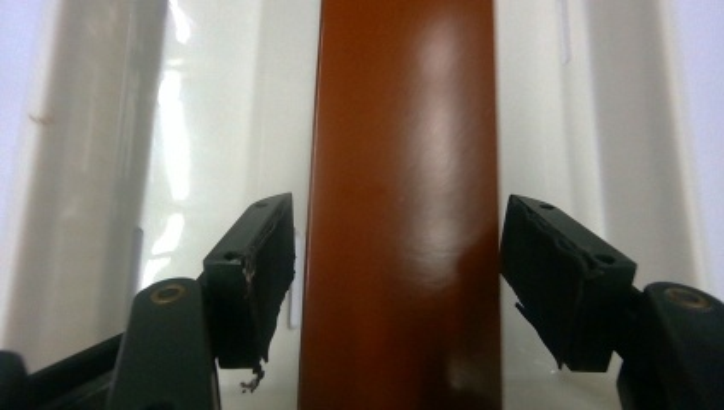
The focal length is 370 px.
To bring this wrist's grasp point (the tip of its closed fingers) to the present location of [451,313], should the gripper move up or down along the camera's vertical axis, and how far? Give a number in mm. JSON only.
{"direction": "down", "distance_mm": 19}

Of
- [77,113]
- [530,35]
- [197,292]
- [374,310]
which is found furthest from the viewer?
[530,35]

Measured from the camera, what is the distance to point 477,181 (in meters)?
0.092

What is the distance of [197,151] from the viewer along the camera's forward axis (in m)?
0.138

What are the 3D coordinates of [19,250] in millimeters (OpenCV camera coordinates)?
(-87, 12, 94)

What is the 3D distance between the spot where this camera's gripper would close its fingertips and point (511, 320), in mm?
71

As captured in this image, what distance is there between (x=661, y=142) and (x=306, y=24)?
0.465 feet

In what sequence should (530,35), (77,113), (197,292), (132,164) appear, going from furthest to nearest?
(530,35)
(132,164)
(77,113)
(197,292)

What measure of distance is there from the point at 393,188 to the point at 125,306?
0.099 m

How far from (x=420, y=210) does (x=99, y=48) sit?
11.5cm

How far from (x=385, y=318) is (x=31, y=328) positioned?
9.4cm

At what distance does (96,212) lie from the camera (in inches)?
4.65

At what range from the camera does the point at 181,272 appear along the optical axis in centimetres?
13.0

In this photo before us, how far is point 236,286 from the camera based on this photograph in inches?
2.60

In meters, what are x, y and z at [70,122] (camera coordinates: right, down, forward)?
(-0.085, -0.024, 0.107)

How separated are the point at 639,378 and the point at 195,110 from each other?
0.490ft

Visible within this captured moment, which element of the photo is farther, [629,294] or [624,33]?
[624,33]

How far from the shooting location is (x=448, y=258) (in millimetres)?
89

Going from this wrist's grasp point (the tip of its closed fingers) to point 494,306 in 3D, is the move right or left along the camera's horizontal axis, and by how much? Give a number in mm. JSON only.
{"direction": "right", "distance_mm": 21}

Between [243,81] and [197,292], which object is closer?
[197,292]

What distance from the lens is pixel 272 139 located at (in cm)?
14.3

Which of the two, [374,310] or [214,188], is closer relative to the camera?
[374,310]

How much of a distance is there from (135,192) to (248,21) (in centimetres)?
7.9

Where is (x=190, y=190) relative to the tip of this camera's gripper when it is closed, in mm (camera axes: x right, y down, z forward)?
(-71, -12, 23)

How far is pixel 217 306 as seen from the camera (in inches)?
2.66

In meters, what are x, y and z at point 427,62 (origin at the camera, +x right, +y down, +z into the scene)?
(0.017, -0.036, 0.095)

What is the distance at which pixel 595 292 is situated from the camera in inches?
2.60
